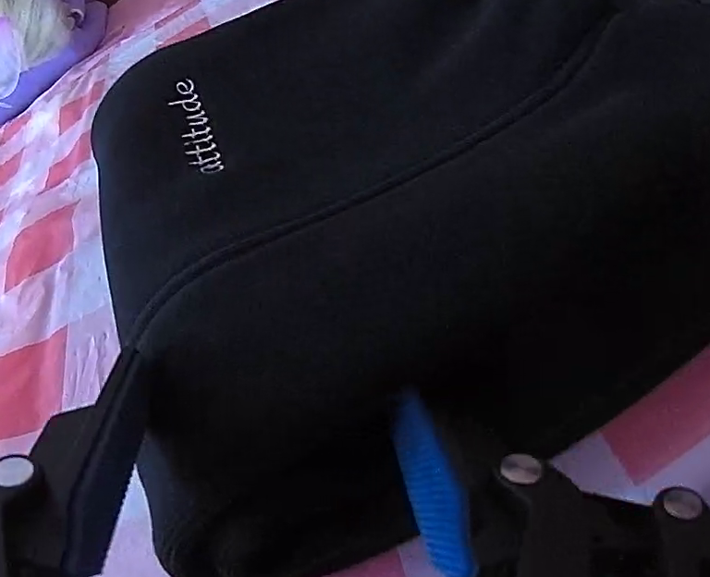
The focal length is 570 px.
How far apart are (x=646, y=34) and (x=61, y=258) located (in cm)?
28.9

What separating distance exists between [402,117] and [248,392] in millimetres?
86

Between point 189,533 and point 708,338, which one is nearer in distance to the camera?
point 189,533

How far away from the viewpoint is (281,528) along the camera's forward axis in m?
0.12

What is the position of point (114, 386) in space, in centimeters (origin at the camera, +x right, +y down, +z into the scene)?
(-4.5, 1.9, 10.1)

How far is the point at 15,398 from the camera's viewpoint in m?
0.22

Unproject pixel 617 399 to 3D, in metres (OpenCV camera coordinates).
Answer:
(0.064, 0.028, 0.126)

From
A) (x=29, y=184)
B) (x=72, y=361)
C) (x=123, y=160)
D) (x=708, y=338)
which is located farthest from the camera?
(x=29, y=184)

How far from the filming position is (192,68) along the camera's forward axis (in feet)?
0.69

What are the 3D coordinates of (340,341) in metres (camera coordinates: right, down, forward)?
(-0.003, 0.010, 0.109)

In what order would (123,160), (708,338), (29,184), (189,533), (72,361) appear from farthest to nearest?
(29,184) → (72,361) → (123,160) → (708,338) → (189,533)

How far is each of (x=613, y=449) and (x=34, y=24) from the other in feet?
4.03

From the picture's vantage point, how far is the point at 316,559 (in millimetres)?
123

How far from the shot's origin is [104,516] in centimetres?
7.8

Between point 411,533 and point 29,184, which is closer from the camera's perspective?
point 411,533

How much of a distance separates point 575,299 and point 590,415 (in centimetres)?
3.2

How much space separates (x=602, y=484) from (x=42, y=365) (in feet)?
0.74

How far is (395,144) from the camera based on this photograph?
143 mm

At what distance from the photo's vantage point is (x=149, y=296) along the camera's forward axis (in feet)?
0.43

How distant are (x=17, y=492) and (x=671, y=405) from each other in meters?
0.14

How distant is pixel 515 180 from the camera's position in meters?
0.12

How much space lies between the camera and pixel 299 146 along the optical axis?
0.518ft

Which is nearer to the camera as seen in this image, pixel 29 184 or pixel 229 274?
pixel 229 274
